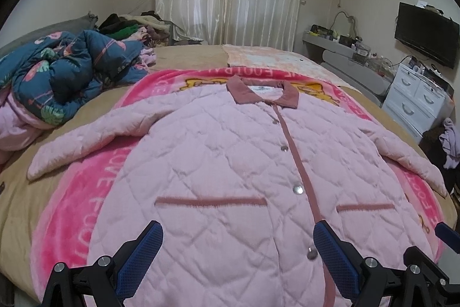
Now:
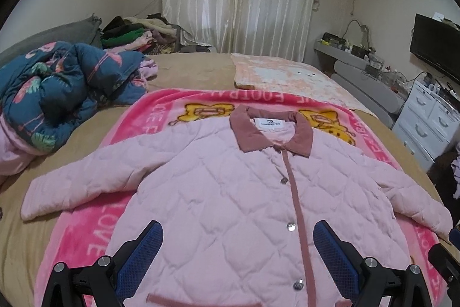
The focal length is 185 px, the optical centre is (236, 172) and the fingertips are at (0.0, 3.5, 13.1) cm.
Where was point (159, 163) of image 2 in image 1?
[168, 110]
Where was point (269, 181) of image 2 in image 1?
[262, 121]
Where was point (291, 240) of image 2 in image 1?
[285, 156]
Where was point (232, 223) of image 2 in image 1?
[233, 143]
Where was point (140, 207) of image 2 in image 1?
[152, 139]
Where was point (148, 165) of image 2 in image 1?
[159, 112]
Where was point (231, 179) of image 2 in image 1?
[230, 119]
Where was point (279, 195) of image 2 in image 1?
[272, 129]
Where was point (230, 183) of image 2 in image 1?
[229, 122]
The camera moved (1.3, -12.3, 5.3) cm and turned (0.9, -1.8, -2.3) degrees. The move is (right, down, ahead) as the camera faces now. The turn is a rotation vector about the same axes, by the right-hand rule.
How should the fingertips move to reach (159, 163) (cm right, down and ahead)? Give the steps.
Same point in image 1: (168, 110)
Lens distortion: too large to triangulate
Estimated depth ≈ 34.6 cm
Right of the camera ≈ -15.4 cm
Down from the camera ≈ -1.9 cm
From the fingertips = (right, down, depth) - fingertips = (-15.4, -1.9, 34.6) - (0.0, 3.5, 13.1) = (-15.4, -5.4, 21.5) cm
Between the fingers? no
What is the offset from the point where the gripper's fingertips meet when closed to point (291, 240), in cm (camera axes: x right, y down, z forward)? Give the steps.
Same point in image 1: (285, 156)
Lens distortion: too large to triangulate
Estimated depth ≈ 25.9 cm
Right of the camera ≈ 8.3 cm
Down from the camera ≈ 10.3 cm
From the fingertips = (right, down, depth) - fingertips = (8.3, 10.3, 25.9) - (0.0, 3.5, 13.1) = (8.3, 6.8, 12.8) cm
Between the fingers? no
